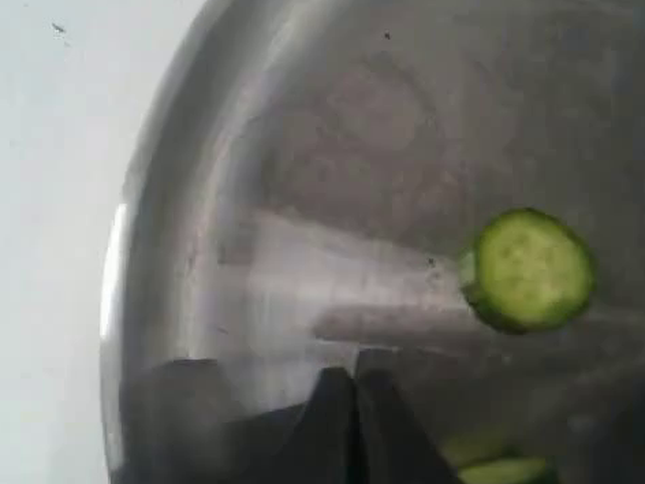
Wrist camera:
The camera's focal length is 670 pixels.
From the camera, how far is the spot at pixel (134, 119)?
Close to 14.8 cm.

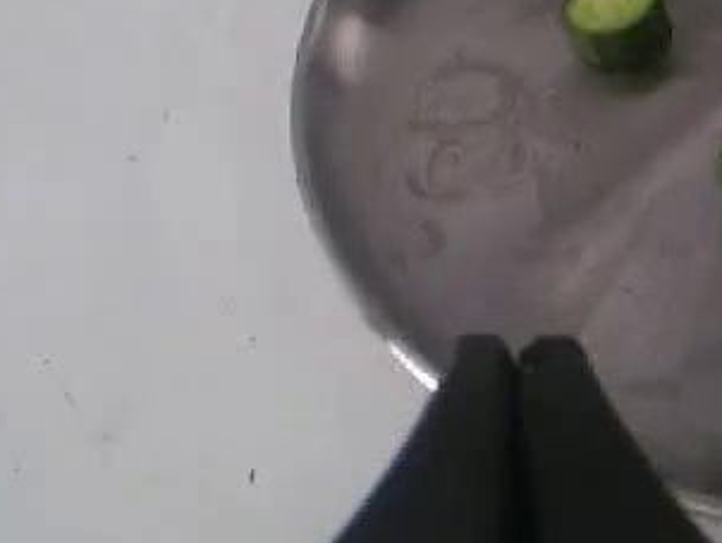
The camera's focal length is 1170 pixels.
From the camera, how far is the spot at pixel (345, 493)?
Close to 23.6 cm.

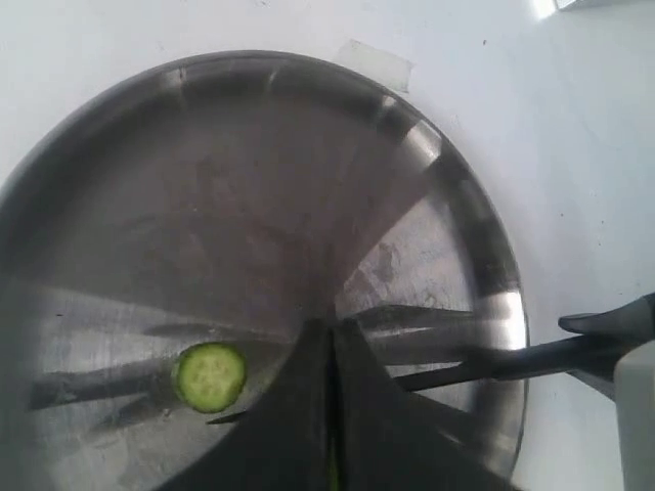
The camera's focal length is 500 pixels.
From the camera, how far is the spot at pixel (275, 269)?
Close to 22.0 cm.

